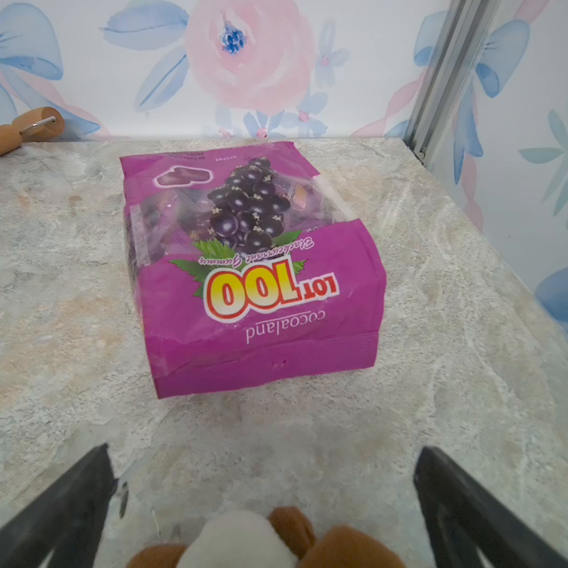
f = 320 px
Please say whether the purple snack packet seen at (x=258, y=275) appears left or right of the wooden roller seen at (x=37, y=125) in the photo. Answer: Right.
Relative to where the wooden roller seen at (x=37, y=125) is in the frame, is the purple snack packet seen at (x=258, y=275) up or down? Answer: Down.
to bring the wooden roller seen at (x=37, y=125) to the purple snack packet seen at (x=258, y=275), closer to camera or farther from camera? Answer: Closer.
